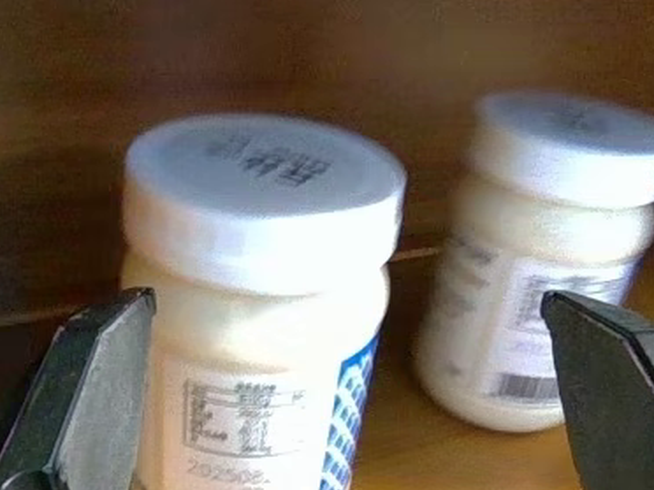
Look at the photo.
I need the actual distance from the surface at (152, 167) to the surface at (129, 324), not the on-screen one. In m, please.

0.068 m

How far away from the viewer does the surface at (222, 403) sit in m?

0.159 m

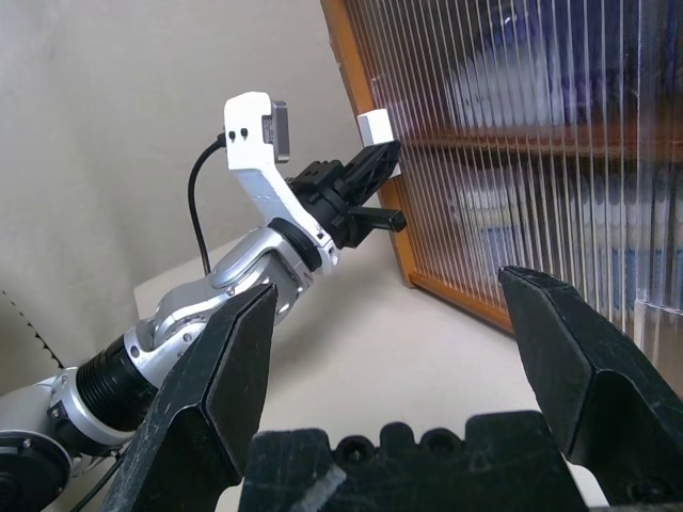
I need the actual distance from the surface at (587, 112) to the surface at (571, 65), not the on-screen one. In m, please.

0.024 m

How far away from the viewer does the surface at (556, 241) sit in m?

0.250 m

